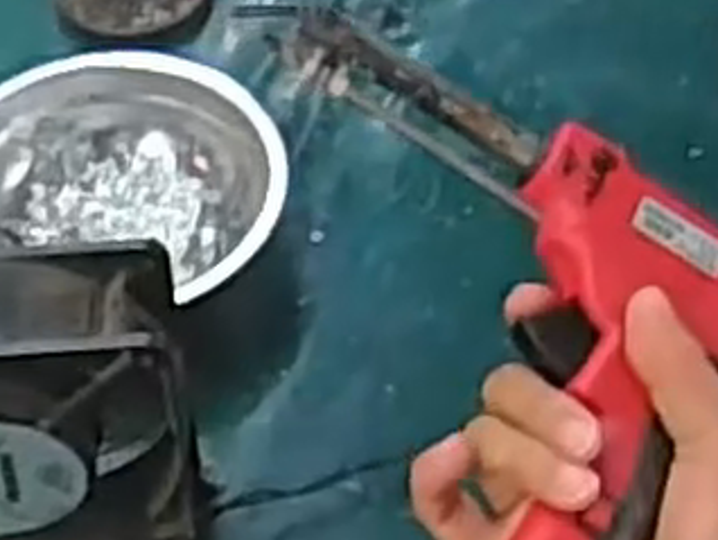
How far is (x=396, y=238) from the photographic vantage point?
1.989 feet

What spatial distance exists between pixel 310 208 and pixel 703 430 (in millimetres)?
198

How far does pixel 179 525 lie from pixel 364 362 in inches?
4.01

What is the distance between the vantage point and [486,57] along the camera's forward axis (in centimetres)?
65.6

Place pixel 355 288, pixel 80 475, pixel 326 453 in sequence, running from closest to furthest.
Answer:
pixel 80 475, pixel 326 453, pixel 355 288

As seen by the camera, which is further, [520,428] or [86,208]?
[86,208]

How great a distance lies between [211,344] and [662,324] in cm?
17.1

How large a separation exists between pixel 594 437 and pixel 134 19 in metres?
0.31

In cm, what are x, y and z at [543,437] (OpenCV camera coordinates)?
(5.3, 4.8, 46.5)

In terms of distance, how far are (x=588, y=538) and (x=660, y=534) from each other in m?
0.03

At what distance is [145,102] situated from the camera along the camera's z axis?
0.59m

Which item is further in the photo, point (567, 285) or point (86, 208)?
point (86, 208)

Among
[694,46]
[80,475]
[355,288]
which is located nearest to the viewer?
[80,475]

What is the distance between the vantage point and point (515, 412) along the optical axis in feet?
1.57

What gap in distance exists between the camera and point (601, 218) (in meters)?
0.50

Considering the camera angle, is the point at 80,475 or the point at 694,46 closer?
the point at 80,475

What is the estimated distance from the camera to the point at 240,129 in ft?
1.92

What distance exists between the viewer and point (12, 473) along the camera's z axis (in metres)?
0.46

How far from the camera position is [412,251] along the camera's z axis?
1.973ft

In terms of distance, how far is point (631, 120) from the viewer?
24.89 inches

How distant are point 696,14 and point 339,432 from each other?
25.9cm

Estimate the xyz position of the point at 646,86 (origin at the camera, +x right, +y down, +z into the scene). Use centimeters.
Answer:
(11.5, -7.3, 64.6)

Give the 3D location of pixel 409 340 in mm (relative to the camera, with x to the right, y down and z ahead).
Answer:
(18, 25, 565)
